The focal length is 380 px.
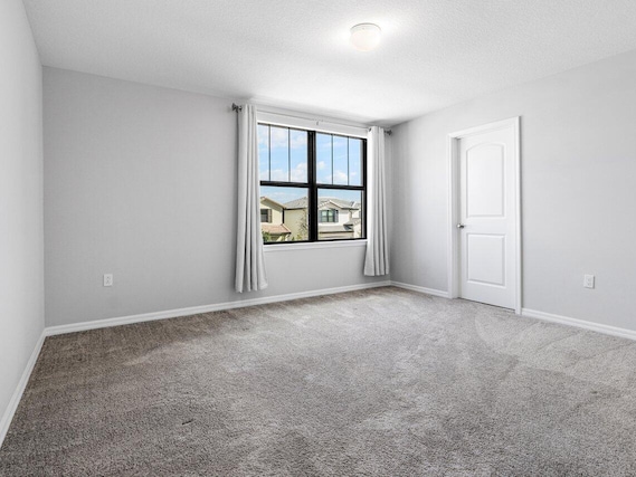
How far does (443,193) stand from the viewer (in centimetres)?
480

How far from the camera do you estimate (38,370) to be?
100 inches

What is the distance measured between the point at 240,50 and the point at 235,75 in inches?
21.3

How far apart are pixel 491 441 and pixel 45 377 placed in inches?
103

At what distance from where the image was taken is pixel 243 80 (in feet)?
12.4

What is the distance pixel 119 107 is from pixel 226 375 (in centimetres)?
282

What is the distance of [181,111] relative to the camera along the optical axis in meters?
4.01

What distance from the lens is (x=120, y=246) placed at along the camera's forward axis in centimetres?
371

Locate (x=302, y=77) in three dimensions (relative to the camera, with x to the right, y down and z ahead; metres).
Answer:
(-0.15, -1.57, 3.71)

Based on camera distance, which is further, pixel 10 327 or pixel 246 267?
pixel 246 267

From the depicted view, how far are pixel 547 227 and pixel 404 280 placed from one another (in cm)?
214

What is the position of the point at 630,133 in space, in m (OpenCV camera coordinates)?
(2.58, -0.87, 3.11)

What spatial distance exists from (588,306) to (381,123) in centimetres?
340

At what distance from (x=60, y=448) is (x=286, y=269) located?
323 centimetres

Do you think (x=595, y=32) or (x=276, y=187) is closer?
(x=595, y=32)

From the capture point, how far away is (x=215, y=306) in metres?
4.23

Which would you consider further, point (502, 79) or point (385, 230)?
point (385, 230)

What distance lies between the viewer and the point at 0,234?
184 centimetres

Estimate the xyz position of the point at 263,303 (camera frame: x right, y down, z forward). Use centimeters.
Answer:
(-66, 78, 455)

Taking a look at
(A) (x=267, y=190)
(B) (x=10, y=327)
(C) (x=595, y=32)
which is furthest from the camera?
(A) (x=267, y=190)

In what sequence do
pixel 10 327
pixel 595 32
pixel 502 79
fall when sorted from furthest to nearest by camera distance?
pixel 502 79 → pixel 595 32 → pixel 10 327

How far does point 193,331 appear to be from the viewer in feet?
11.3

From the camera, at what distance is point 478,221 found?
4463mm
